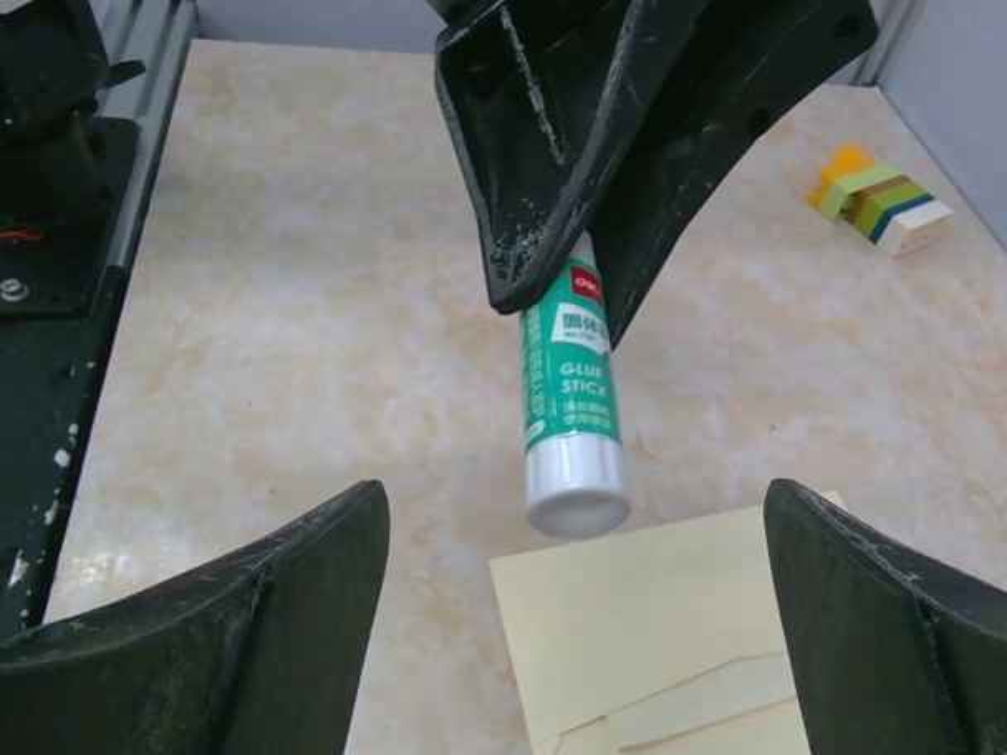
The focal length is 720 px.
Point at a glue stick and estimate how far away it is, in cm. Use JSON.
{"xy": [578, 492], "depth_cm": 12.5}
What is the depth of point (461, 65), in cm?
18.4
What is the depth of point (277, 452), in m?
0.40
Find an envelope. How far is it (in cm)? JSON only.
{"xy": [641, 621], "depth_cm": 37.2}
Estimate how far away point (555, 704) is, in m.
0.34
